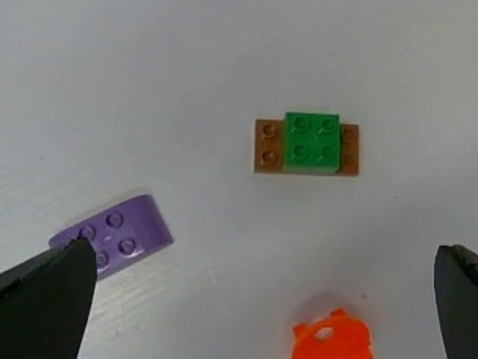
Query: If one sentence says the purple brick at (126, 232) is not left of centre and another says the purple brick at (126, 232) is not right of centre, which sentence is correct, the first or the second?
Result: the second
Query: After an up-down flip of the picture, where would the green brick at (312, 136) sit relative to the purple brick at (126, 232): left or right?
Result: right
